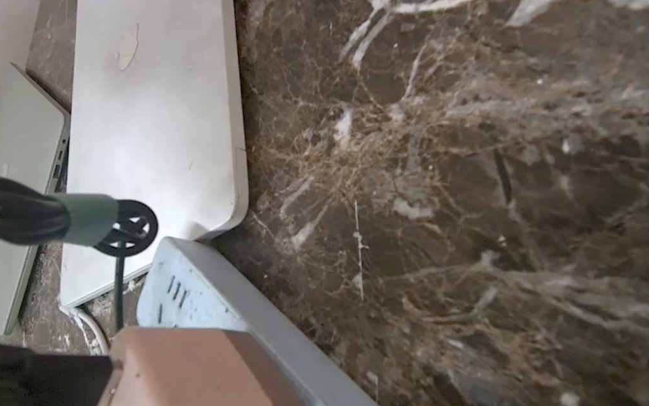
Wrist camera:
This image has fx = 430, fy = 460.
| camera proximity the black USB plug near (69,376) vs pixel (362,258) | The black USB plug near (69,376). |
| camera proximity pixel (216,295) vs pixel (231,355) | Pixel (231,355). |
| camera proximity pixel (96,87) vs pixel (462,213) | Pixel (462,213). |
| camera proximity pixel (67,6) vs pixel (582,166) | Pixel (582,166). |
| pixel (216,295)–the black USB plug near (69,376) distance | 6.6 cm. |
| distance between pixel (96,87) and pixel (582,166) | 33.9 cm. |
